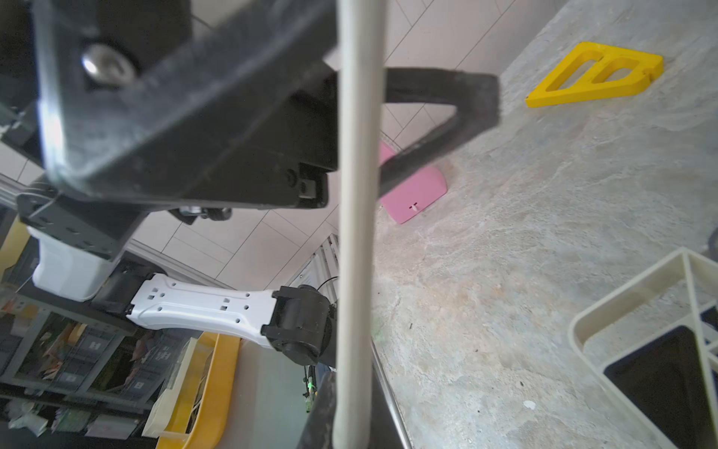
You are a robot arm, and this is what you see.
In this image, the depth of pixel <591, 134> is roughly 31.4 cm.
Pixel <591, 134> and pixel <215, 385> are 84.6 cm apart.
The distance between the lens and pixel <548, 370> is 23.7 cm.
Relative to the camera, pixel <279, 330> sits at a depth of 33.6 cm.
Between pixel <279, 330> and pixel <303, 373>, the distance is 20.0 cm.
